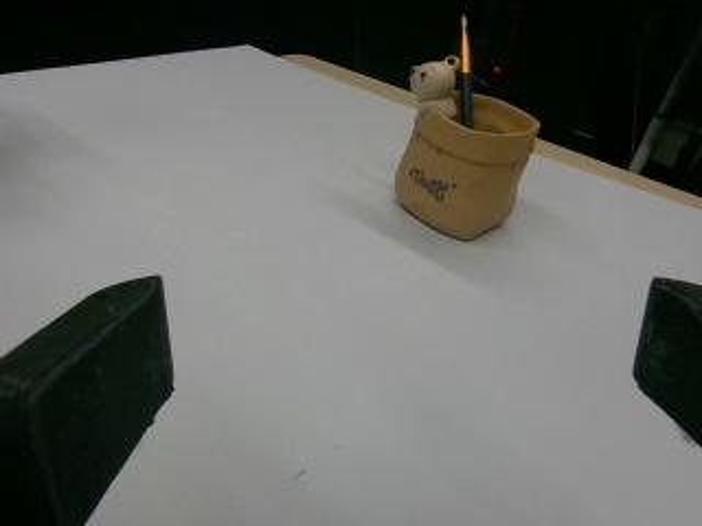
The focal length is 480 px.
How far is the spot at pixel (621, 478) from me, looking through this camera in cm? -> 19.3 centimetres
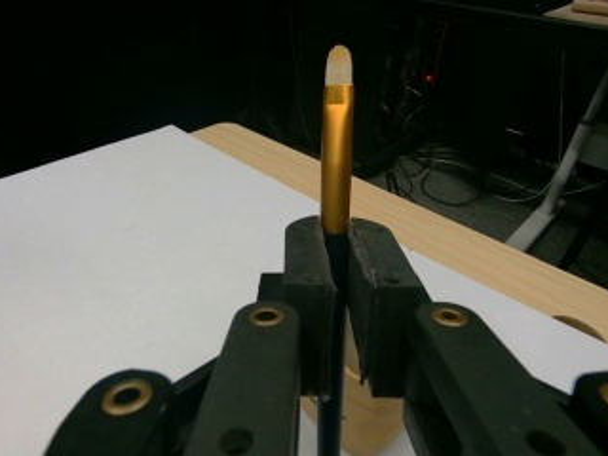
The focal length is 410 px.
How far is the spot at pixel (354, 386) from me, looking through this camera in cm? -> 20.0 centimetres
